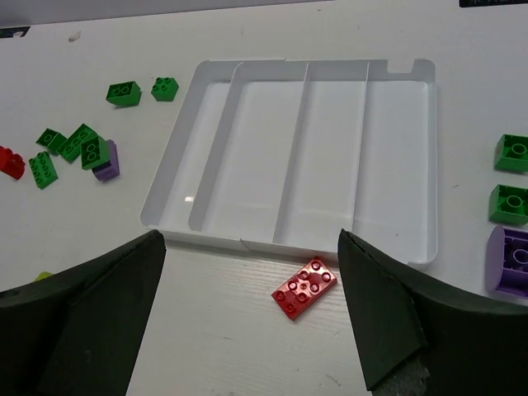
Keeping the gripper fixed, to line up with it the red lego at pixel <314, 280> would have to be pushed in this view to the left.
the depth move for the white tray at pixel <262, 172> to reach the purple lego at pixel <506, 253>, relative to the camera, is closer
Horizontally, the purple lego at pixel <506, 253> falls on this side of the gripper in the photo: right
The way the white tray at pixel <262, 172> must go, vertically in the frame, to land at the red lego at pixel <314, 280> is down.
Since the purple lego at pixel <506, 253> won't move, the white tray at pixel <262, 172> must go to the right in the image to meet it.
